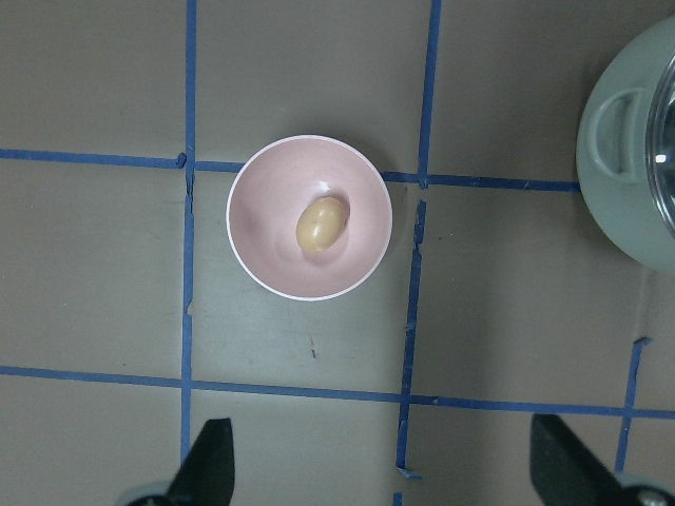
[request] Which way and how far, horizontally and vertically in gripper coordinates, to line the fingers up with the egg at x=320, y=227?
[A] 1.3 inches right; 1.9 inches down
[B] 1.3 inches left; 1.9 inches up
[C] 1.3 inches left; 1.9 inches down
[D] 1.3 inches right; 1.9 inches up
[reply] B
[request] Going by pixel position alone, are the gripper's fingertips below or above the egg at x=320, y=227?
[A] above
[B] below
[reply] B
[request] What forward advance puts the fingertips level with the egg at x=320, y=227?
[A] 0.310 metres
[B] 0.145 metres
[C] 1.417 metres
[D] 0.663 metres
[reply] A
